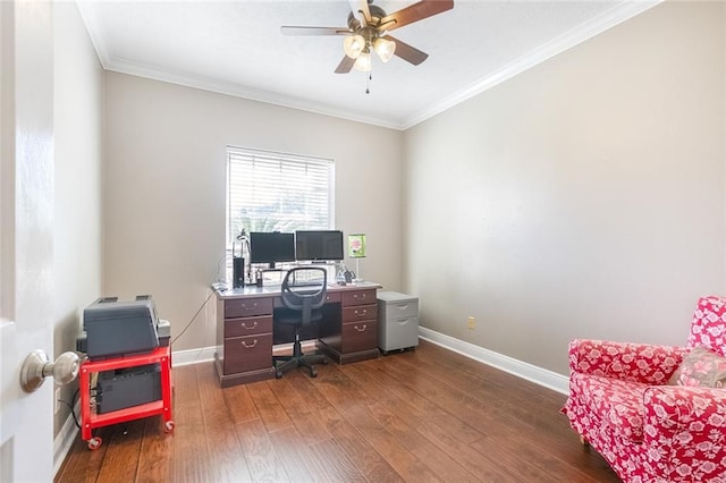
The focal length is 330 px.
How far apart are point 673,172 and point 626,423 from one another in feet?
5.25

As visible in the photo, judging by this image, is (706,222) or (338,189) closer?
(706,222)

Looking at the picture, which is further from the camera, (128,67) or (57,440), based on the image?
(128,67)

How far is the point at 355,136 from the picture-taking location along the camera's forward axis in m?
4.18

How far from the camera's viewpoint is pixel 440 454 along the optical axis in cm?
191

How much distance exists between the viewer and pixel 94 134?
261 cm

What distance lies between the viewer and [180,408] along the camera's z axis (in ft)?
7.87

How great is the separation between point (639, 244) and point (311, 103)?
3338mm

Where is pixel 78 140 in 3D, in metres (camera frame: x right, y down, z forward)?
(-1.90, -0.68, 2.21)

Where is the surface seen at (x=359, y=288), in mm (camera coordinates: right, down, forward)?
(-41, 485, 3410)

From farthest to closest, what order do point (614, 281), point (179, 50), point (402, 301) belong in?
point (402, 301) > point (179, 50) > point (614, 281)

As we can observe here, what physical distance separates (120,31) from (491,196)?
341 cm

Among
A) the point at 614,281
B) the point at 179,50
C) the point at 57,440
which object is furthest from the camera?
the point at 179,50

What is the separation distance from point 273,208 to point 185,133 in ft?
3.67

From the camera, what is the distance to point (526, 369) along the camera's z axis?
115 inches

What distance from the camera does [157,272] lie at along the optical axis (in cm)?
311

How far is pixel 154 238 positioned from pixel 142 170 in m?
0.64

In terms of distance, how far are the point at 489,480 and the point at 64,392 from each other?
247 cm

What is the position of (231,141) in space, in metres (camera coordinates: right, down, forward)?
(-1.37, -1.05, 3.45)

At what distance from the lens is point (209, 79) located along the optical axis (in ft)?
10.7

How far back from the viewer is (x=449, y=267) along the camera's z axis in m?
3.74

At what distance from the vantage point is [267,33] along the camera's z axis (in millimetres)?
2553

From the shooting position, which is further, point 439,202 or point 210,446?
point 439,202
